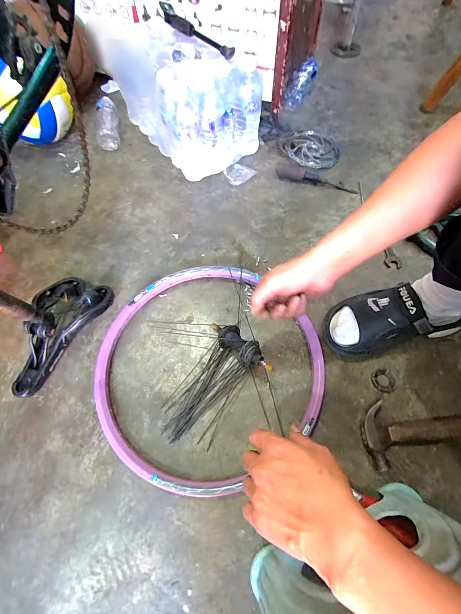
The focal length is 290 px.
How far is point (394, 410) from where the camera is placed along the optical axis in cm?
50.4

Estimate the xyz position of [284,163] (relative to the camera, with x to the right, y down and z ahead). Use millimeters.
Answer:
(147, -396, 788)

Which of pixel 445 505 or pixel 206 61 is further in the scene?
pixel 206 61

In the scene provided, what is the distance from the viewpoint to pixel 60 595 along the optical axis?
0.410m

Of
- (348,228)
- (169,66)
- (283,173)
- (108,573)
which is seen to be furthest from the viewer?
(283,173)

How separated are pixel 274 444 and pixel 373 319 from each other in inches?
12.48

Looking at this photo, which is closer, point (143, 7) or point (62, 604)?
point (62, 604)

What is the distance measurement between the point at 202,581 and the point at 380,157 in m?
1.016

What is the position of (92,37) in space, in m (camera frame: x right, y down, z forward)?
(-0.422, -0.825, 0.878)

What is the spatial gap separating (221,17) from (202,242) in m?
0.603

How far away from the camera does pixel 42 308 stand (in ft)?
1.866

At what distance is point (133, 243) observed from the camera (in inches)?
26.83

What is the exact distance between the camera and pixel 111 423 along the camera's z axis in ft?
1.617

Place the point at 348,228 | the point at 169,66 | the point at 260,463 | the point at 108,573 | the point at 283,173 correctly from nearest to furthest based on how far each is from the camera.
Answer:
the point at 260,463 → the point at 348,228 → the point at 108,573 → the point at 169,66 → the point at 283,173

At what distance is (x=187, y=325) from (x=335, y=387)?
30.7cm

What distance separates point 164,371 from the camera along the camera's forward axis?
1.806 feet

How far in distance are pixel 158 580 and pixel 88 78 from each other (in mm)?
1234

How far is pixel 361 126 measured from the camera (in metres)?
0.860

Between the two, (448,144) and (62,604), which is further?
(62,604)

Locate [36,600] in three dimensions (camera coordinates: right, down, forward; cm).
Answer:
(-27.6, 41.8, 40.8)

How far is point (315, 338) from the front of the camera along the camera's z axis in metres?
0.544

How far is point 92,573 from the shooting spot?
16.57 inches

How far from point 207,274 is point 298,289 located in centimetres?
26.7
